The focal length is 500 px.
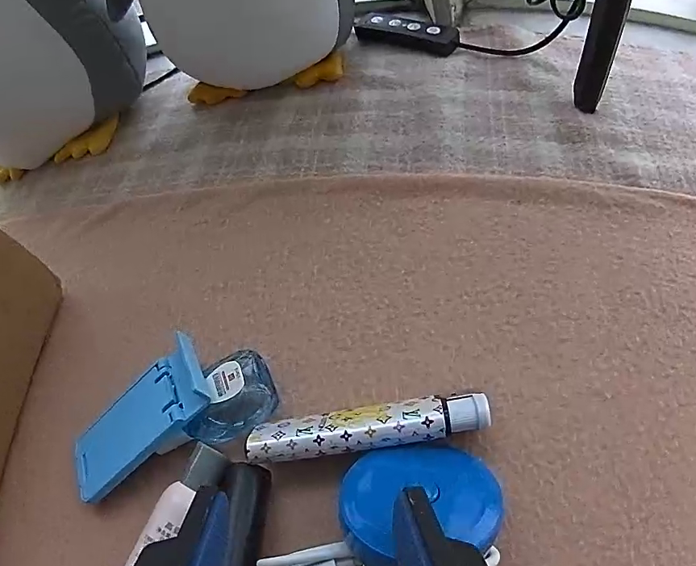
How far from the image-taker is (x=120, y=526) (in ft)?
0.559

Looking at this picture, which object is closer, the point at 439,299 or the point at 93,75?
the point at 439,299

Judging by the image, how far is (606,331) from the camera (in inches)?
6.76

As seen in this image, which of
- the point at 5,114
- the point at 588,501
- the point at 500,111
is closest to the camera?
the point at 588,501

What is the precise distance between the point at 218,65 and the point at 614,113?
0.228 m

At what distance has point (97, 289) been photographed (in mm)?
243

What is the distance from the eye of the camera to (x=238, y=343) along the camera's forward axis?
0.204 metres

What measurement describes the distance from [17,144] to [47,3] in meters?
0.115

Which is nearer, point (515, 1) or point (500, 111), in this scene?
point (500, 111)

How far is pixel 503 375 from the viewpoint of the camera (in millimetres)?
172

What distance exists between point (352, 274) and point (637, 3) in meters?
0.296

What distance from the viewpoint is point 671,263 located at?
0.180 metres

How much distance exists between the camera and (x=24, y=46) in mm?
255

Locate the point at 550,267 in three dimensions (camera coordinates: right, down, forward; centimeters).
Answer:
(8.2, -0.8, 19.1)

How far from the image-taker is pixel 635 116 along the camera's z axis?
0.231 metres

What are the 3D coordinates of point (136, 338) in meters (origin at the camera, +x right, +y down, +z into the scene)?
(-0.099, 0.024, 0.219)

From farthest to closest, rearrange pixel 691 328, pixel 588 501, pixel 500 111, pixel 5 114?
pixel 5 114 > pixel 500 111 > pixel 691 328 > pixel 588 501

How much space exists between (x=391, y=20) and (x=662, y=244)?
222mm

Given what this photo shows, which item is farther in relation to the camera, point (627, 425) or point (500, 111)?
point (500, 111)

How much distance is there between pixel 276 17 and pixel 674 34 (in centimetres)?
27.1

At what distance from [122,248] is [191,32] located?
0.135 meters

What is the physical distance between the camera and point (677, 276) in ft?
0.579

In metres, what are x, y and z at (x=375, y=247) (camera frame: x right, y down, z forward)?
(0.012, -0.015, 0.214)
